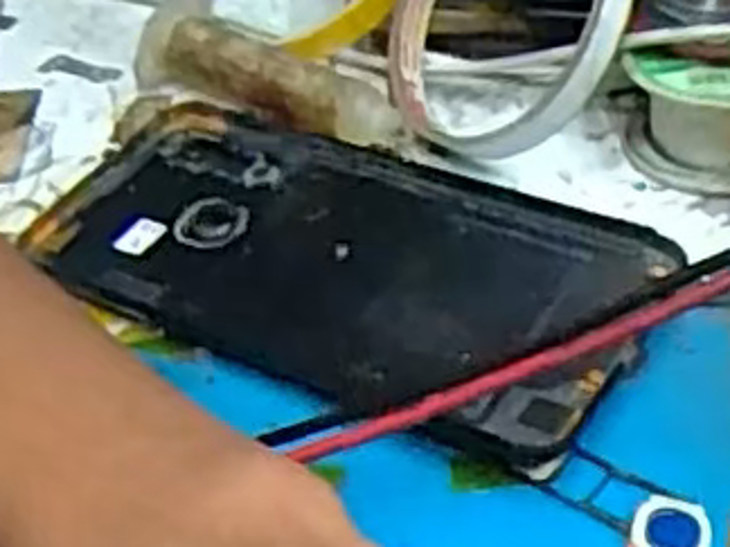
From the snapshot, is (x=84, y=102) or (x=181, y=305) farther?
(x=84, y=102)

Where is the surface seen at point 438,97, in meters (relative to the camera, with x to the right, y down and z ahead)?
(0.022, -0.053, 0.425)

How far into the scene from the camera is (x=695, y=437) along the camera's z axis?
0.303 metres

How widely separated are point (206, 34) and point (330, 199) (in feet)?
0.253

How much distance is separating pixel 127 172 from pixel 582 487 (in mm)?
167

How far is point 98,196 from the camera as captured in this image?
38.6 centimetres

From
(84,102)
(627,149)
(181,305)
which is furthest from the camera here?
(84,102)

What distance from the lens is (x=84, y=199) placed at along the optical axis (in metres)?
0.386

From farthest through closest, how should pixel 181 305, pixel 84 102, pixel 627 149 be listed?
pixel 84 102, pixel 627 149, pixel 181 305

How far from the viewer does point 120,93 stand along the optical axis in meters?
0.435

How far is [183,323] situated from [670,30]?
15.0 cm

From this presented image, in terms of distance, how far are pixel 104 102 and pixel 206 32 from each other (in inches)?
1.60

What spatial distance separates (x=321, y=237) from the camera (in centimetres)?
36.3

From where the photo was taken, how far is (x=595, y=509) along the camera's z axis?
11.44 inches

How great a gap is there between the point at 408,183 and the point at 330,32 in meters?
0.076

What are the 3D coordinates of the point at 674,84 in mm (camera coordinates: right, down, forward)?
(82, -50, 368)

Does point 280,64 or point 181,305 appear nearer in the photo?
point 181,305

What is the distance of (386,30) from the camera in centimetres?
42.8

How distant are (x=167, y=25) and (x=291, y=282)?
0.375 ft

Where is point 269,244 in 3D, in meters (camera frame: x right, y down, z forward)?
(-0.025, -0.008, 0.364)

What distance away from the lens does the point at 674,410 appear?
1.016ft

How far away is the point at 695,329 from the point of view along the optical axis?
0.328 meters
